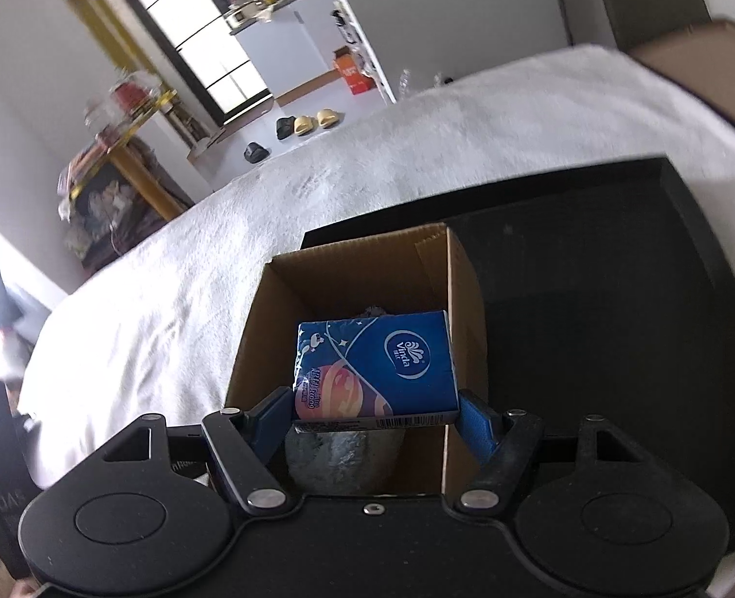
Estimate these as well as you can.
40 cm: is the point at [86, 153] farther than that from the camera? yes
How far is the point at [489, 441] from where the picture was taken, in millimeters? ~91 mm
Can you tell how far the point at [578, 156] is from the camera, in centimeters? ~34.7 cm
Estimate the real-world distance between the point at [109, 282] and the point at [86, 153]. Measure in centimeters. ~50.5 cm
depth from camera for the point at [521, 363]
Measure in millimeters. ~247 mm
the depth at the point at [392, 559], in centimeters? ~4.3 cm
